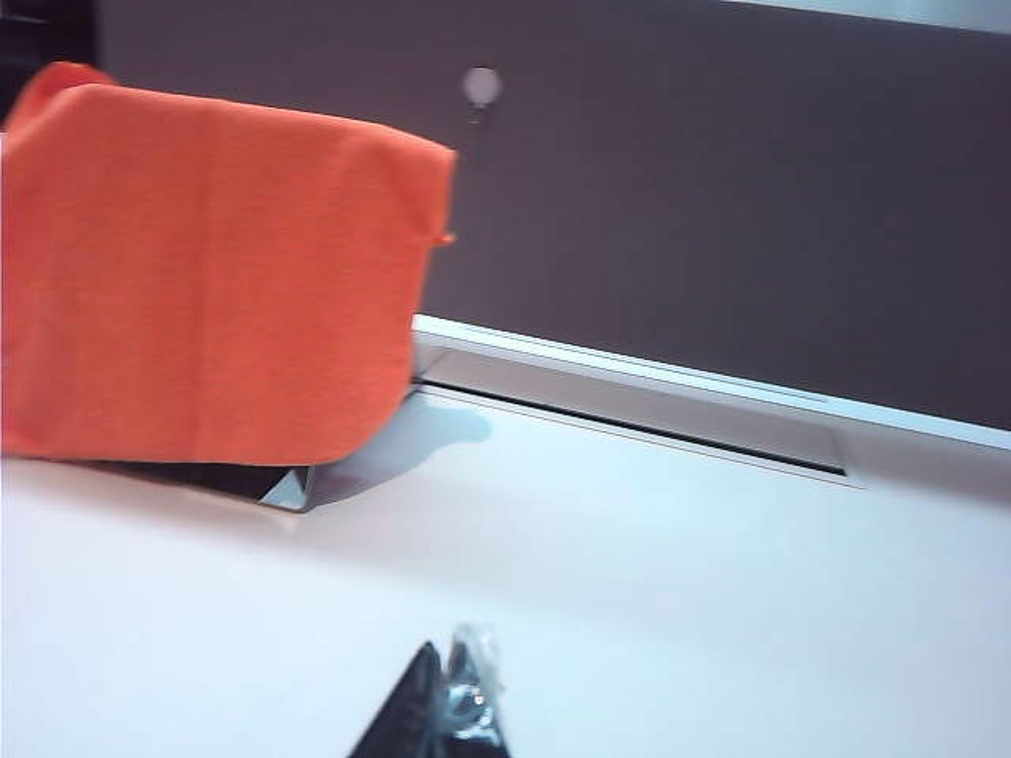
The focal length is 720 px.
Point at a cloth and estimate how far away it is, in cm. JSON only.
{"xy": [207, 277], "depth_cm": 43.3}
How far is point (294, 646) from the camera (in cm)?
33.8
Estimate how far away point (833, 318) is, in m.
0.659
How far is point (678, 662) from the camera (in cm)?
36.1
